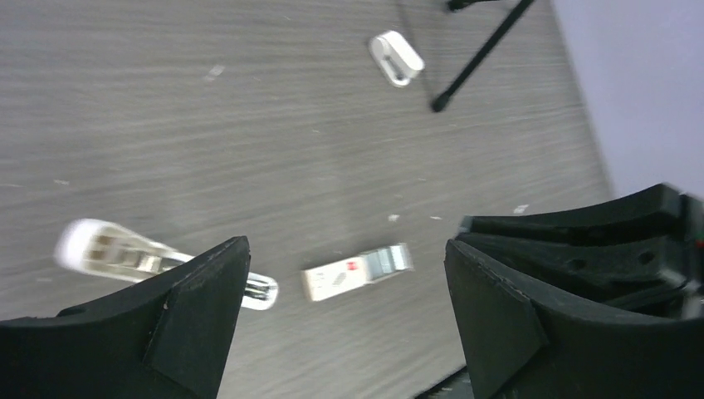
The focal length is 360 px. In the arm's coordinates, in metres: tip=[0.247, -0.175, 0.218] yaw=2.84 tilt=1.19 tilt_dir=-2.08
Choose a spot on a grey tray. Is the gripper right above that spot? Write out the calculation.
Grey tray: at (390, 259)
Spot straight below the gripper: (240, 273)
Error right in the image ≈ 0.155 m
Error up in the image ≈ 0.020 m
Image right, in the arm's axes = (cos(yaw), sin(yaw)) = (cos(2.84), sin(2.84)) = (-0.955, 0.297)
Image up, in the arm's axes = (-sin(yaw), cos(yaw)) = (-0.297, -0.955)
Move = error right × image right + error up × image up = 0.155 × (-0.955, 0.297) + 0.020 × (-0.297, -0.955) = (-0.154, 0.027) m
Goal = tip + move = (0.247, -0.175) + (-0.154, 0.027) = (0.093, -0.148) m
Distance to move = √((-0.154)² + 0.027²) = 0.156 m
Lined up (within 0.02 m)? 0.156 ≥ 0.02, so no
